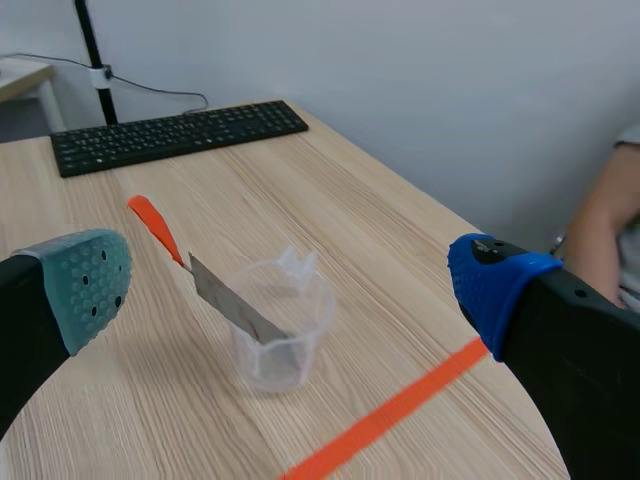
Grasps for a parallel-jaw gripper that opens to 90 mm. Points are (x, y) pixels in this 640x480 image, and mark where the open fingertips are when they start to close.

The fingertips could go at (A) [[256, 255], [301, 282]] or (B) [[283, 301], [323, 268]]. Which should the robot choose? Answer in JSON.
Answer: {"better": "B", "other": "finger_hits_object"}

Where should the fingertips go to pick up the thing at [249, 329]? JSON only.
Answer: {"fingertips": [[218, 275], [293, 309]]}

